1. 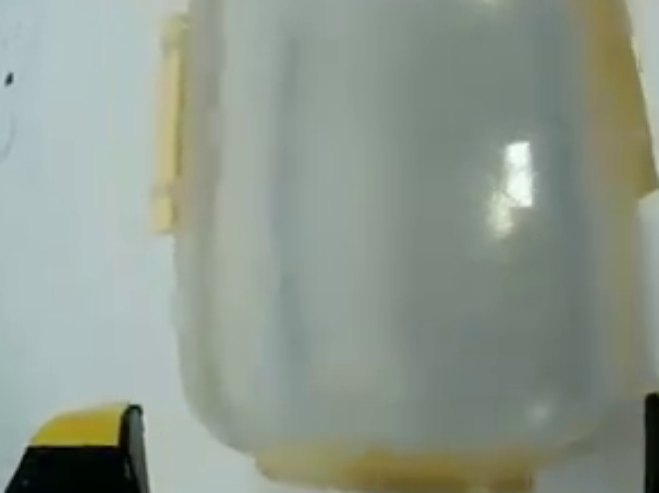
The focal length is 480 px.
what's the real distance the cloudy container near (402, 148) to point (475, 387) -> About 0.088 m.
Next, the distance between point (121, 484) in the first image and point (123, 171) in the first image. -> They're about 0.178 m apart.
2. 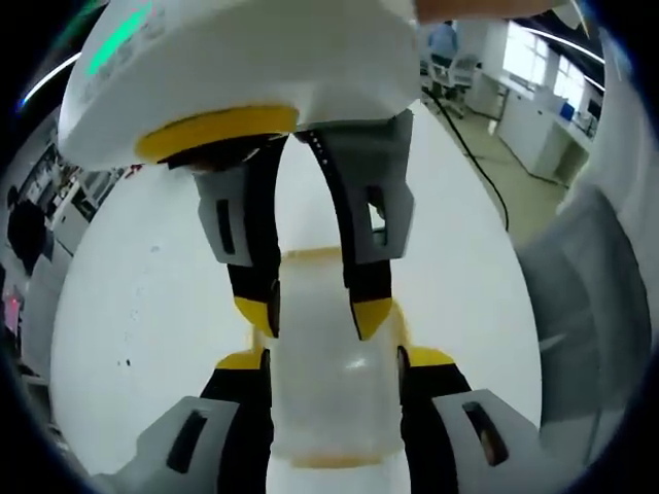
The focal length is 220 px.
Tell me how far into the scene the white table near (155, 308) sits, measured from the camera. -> 0.235 m from the camera.
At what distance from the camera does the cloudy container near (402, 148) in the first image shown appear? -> Depth: 0.168 m.
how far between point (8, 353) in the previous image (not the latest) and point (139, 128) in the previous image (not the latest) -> Close to 0.180 m.
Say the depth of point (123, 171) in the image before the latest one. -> Its depth is about 0.220 m.
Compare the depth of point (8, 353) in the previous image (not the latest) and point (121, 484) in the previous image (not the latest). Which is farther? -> My answer is point (8, 353) in the previous image (not the latest).
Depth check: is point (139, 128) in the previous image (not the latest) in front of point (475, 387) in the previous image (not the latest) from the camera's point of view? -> No.
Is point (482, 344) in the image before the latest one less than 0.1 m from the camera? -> No.
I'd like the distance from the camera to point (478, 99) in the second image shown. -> Close to 2.142 m.
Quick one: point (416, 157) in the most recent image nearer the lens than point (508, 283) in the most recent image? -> No.
